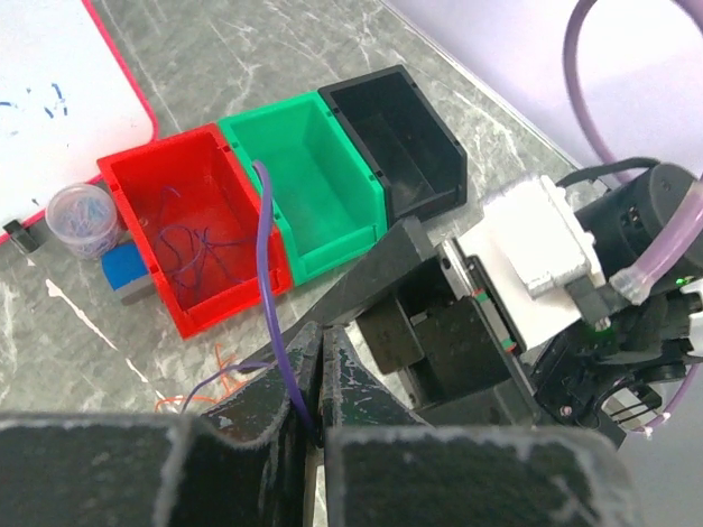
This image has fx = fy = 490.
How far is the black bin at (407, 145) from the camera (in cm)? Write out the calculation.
True span ~ 18.4 cm
Opposite edges: (367, 75), (441, 213)
Apparent span = sqrt((441 - 367)**2 + (213 - 75)**2) = 157 px
Depth = focal length * true span / apparent span = 490 * 18.4 / 157 = 57.4 cm
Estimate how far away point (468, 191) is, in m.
0.635
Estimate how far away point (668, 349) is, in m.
0.436
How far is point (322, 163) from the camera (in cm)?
57.9
